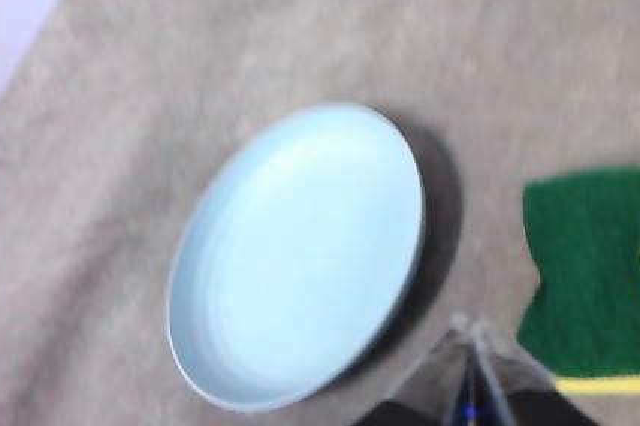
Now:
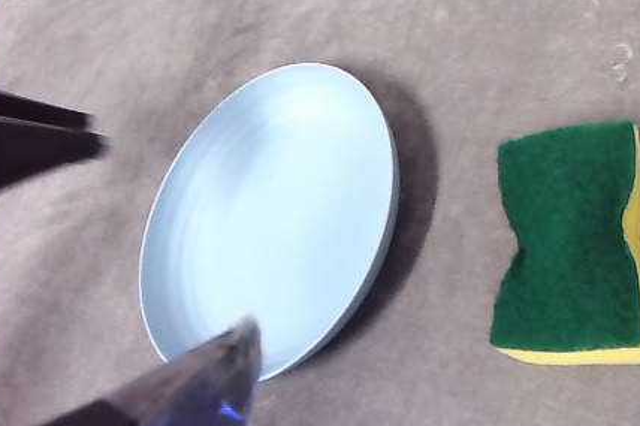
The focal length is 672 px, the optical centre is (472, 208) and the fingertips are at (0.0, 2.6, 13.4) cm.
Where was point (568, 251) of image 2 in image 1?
[590, 286]
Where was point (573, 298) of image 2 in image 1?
[595, 329]
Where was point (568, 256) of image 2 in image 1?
[591, 290]
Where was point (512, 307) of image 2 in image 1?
[534, 336]
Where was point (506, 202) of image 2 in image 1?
[530, 238]
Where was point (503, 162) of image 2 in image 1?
[528, 201]
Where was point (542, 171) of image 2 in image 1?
[565, 211]
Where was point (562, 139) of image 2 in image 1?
[586, 183]
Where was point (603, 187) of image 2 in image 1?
[624, 228]
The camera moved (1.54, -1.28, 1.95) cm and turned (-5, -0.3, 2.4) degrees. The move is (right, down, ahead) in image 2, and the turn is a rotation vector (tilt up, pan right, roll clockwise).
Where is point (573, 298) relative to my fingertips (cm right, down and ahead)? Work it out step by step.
Match in image 1: (595, 329)
Lens distortion: small
Corrected for the turn = (595, 329) rotated by (5, 0.3, -2.4) degrees = (601, 264)
Parallax in y = 264 - 298 = -34 px
Pixels from centre = 264 - 208 = 56 px
Depth = (focal length * move down - pixels from centre * move ahead) / parallax = (672 * (-1.28) - 56 * 1.95) / (-34) = (-860.16 - 109.2) / (-34) = -969.36 / (-34) = 28.5 cm
Right of the camera = (x - centre x) * depth / focal length = (573 - 472) * 28.5 / 672 = 4.3 cm
Down from the camera = (y - centre y) * depth / focal length = (298 - 208) * 28.5 / 672 = 3.8 cm
From the fingertips = (right, down, depth) - fingertips = (4.3, 3.8, 28.5) - (0.0, 2.6, 13.4) = (4.3, 1.2, 15.1) cm
If I closed now, would that point be between the fingertips? no
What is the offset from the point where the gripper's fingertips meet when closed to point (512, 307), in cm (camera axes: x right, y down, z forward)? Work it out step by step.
Match in image 1: (534, 336)
Lens distortion: small
Corrected for the turn = (534, 336) rotated by (5, 0.3, -2.4) degrees = (541, 273)
Parallax in y = 273 - 307 = -34 px
Pixels from centre = 273 - 208 = 65 px
Depth = (focal length * move down - pixels from centre * move ahead) / parallax = (672 * (-1.28) - 65 * 1.95) / (-34) = (-860.16 - 126.75) / (-34) = -986.91 / (-34) = 29.0 cm
Right of the camera = (x - centre x) * depth / focal length = (512 - 472) * 29.0 / 672 = 1.7 cm
Down from the camera = (y - centre y) * depth / focal length = (307 - 208) * 29.0 / 672 = 4.3 cm
From the fingertips = (right, down, depth) - fingertips = (1.7, 4.3, 29.0) - (0.0, 2.6, 13.4) = (1.7, 1.7, 15.6) cm
If I closed now, would that point be between the fingertips? no
